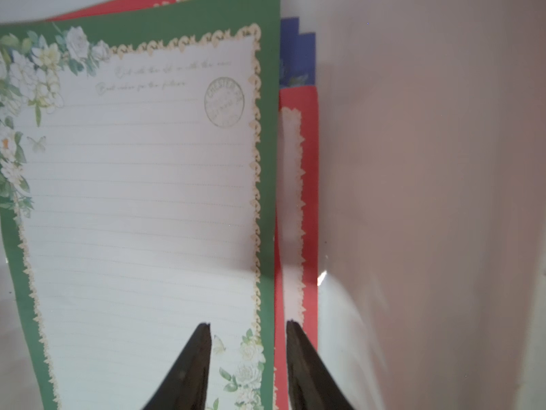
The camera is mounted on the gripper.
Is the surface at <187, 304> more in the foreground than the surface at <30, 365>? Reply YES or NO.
YES
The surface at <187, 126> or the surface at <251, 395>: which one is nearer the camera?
the surface at <187, 126>
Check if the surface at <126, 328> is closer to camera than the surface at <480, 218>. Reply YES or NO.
NO
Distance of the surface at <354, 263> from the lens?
11.7 cm
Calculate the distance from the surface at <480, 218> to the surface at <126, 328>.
20.2 cm
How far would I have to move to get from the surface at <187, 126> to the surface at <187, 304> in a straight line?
9.5 cm
